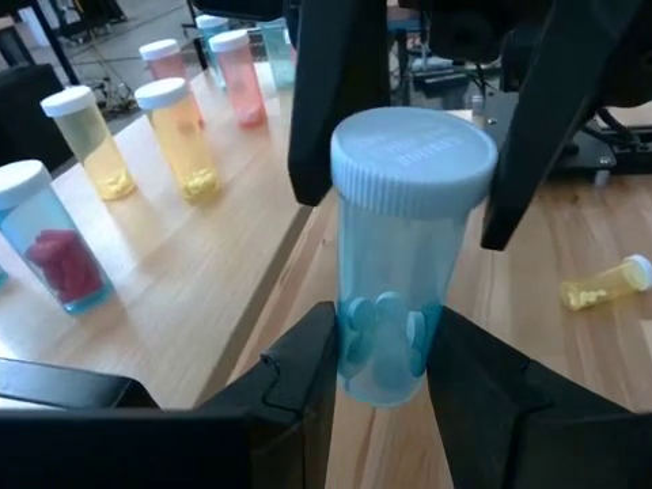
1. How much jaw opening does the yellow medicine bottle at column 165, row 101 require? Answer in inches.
Around 0.9 inches, I'd say.
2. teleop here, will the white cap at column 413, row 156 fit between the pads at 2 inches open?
yep
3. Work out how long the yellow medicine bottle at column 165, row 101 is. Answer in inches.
I'd say 2.5 inches.
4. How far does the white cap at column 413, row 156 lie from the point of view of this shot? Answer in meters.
Close to 0.073 meters.
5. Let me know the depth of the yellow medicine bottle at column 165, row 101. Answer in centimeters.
It's roughly 21.6 centimeters from the lens.
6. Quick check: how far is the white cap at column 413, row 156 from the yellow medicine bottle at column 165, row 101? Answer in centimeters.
About 18.3 centimeters.
